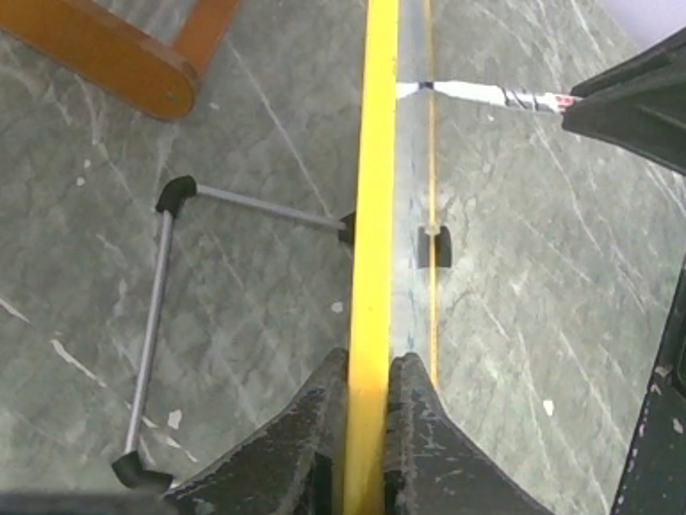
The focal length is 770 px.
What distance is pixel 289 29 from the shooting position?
49.2cm

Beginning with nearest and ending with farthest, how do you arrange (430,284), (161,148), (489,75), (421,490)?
(421,490) < (161,148) < (430,284) < (489,75)

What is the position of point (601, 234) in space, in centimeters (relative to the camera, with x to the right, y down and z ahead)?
(20.2, -1.8, 58.5)

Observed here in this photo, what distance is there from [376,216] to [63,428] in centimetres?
24.3

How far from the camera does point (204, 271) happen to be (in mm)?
393

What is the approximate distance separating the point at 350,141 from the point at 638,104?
0.188 m

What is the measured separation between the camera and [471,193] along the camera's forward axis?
0.524 m

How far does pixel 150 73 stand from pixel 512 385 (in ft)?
0.904

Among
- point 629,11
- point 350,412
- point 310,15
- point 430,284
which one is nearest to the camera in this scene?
point 350,412

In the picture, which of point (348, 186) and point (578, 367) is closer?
point (348, 186)

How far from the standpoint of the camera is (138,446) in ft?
1.122

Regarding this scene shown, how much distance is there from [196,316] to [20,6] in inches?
6.52

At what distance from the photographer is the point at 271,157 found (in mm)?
445

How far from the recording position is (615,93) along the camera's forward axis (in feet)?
1.151

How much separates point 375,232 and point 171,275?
0.871ft

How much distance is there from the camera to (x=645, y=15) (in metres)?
0.776

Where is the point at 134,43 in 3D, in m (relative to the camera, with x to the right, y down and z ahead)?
(-0.099, -0.102, 0.379)

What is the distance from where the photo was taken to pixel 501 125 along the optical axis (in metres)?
0.571

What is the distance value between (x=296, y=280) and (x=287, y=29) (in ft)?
0.563

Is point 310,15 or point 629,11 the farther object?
point 629,11

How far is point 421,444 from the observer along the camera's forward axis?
0.095 m

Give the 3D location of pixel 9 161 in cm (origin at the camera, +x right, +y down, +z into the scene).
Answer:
(-15.1, -4.4, 36.3)

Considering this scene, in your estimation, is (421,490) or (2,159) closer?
(421,490)
